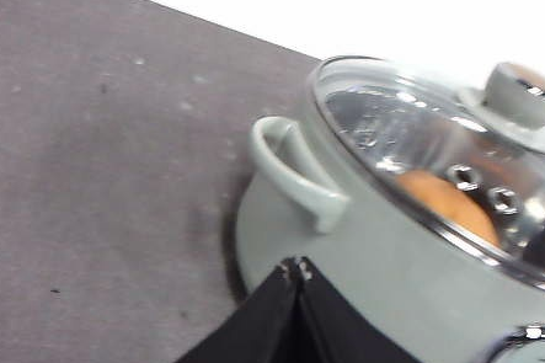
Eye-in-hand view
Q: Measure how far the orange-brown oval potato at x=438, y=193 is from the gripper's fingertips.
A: 10.2in.
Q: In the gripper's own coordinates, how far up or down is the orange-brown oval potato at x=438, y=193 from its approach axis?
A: Down by 3.0in.
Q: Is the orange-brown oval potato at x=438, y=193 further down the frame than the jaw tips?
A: No.
